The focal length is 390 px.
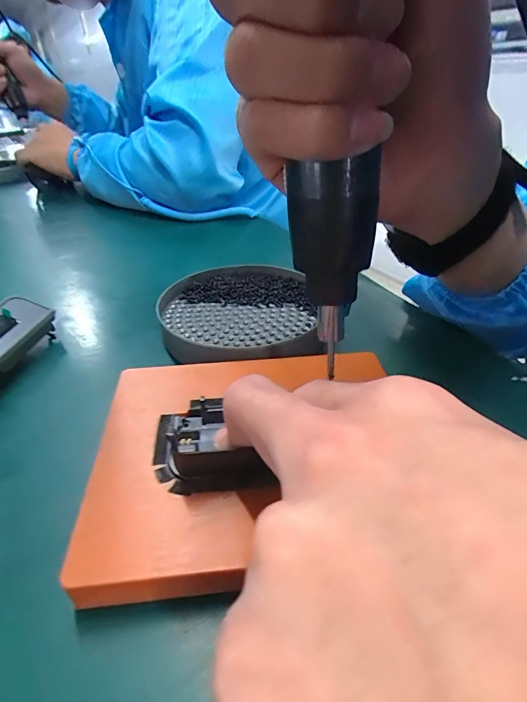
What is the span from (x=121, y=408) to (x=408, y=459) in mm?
145

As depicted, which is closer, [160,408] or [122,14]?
[160,408]

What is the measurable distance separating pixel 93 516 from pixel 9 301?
0.586ft

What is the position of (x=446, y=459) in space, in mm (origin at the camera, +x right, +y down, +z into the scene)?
(35, 21, 75)

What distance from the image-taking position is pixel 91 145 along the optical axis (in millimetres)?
542

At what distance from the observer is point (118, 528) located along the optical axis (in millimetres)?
138

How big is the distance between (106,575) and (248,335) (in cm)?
15.4

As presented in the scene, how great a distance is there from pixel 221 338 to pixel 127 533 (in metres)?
0.134

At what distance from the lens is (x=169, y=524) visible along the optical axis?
5.46 inches

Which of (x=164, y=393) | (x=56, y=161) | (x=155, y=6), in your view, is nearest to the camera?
(x=164, y=393)

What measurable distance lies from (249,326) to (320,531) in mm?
196

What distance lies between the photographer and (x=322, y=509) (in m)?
0.072

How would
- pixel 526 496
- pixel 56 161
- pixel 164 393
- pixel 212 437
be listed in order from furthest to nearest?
pixel 56 161
pixel 164 393
pixel 212 437
pixel 526 496

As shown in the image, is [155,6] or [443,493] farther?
[155,6]

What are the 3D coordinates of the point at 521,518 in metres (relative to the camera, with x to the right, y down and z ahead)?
(0.041, 0.026, 0.062)

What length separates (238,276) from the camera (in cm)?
30.9

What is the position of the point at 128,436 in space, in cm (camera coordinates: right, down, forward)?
(-5.9, 3.8, 17.2)

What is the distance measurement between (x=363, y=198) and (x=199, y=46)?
0.407 meters

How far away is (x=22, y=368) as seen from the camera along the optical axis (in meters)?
0.238

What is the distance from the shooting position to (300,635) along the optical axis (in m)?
0.060

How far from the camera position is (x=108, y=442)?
170 mm

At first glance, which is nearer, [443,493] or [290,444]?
[443,493]

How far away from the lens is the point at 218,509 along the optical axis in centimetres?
14.2
